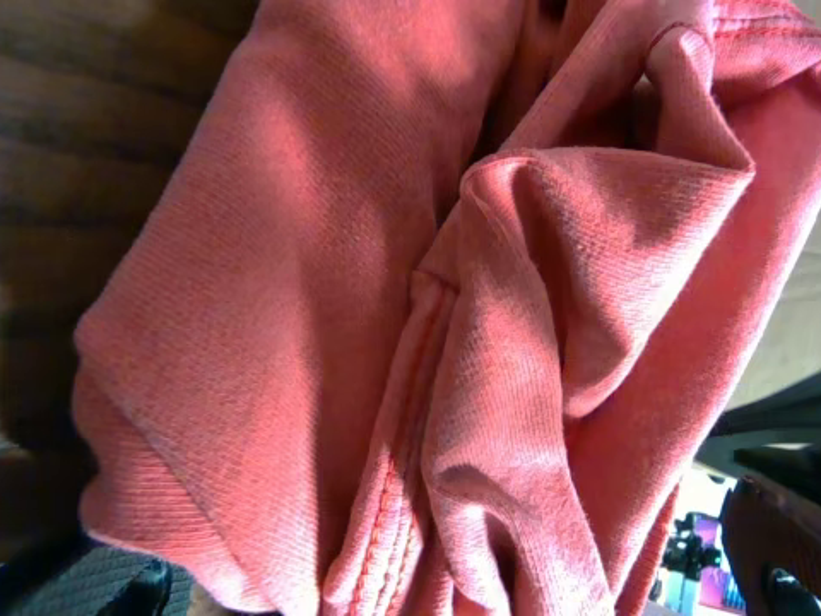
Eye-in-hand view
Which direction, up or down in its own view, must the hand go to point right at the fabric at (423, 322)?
up
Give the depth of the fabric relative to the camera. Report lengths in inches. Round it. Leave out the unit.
3
